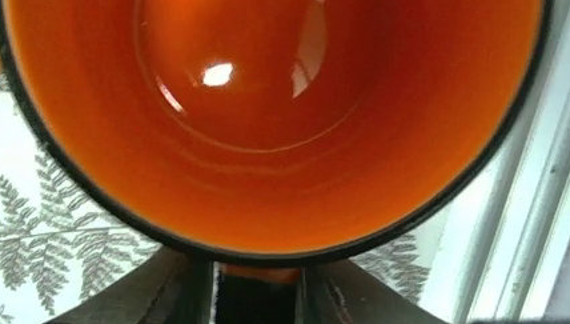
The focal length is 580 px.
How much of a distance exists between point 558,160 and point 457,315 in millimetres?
62

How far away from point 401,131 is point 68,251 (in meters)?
0.12

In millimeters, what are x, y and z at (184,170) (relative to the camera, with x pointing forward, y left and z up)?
(114, 20, -2)

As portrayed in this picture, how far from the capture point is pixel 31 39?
88 mm

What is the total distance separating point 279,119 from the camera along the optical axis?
0.14m

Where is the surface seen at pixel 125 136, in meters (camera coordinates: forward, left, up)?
(0.106, 0.030, 0.005)

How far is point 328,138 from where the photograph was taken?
0.429 feet

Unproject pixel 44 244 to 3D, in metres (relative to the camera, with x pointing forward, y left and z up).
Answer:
(0.181, 0.078, -0.027)

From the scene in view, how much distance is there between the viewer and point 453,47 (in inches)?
4.16

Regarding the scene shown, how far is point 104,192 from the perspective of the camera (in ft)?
0.28

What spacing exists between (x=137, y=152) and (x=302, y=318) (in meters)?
0.04

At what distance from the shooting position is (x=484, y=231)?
0.20 metres

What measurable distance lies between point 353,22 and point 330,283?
0.206 feet

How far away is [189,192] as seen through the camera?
105 millimetres

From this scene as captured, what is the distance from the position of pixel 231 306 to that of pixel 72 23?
0.196 ft

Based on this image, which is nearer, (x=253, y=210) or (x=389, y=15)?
(x=253, y=210)

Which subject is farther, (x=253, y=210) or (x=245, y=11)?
(x=245, y=11)

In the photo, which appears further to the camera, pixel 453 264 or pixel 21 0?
pixel 453 264

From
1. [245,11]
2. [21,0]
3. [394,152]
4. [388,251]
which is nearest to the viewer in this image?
[21,0]

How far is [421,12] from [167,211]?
6.4 cm

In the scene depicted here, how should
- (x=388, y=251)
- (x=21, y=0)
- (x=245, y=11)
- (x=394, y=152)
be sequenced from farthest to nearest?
(x=388, y=251), (x=245, y=11), (x=394, y=152), (x=21, y=0)

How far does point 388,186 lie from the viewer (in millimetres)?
98

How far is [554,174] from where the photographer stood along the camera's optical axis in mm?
199
